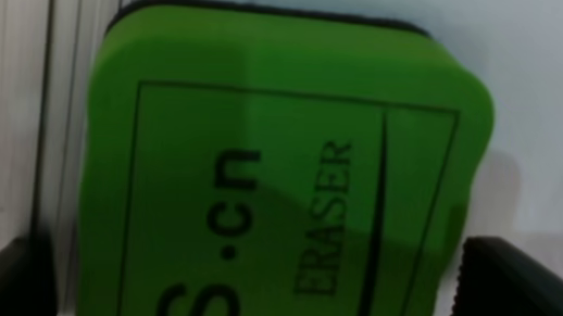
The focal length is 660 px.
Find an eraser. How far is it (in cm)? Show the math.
Pixel: (278, 192)
Endpoints: (82, 172), (466, 208)
Size in pixels = √((466 - 82)² + (208 - 172)²) = 386 px
Real size ≈ 5.4 cm
Depth = focal length · real size / size in pixels = 660 · 5.4 / 386 = 9.2 cm
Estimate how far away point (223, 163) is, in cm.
8.9
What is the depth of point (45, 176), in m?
0.109
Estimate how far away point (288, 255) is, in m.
0.095
